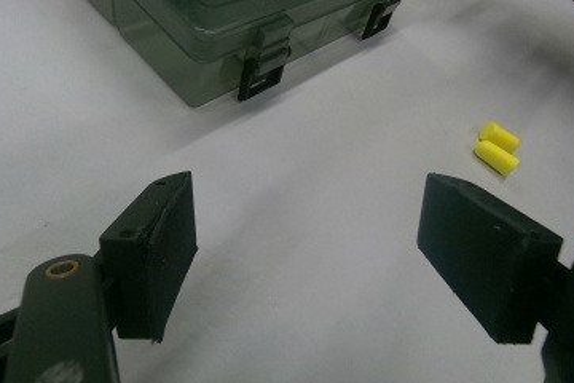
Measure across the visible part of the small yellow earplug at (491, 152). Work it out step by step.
Actual span ≈ 2.4 cm
Endpoints: (479, 143), (512, 168)
Apparent span = √((512 − 479)² + (168 − 143)²) = 41 px
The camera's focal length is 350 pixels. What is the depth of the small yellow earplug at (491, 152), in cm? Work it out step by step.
Depth = focal length × actual span / apparent span = 350 × 2.4 / 41 = 20.5 cm
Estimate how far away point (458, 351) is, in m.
0.15
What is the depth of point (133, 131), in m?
0.15
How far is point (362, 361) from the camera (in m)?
0.14
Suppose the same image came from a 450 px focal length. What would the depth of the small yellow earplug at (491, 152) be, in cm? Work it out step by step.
Depth = focal length × actual span / apparent span = 450 × 2.4 / 41 = 26.3 cm
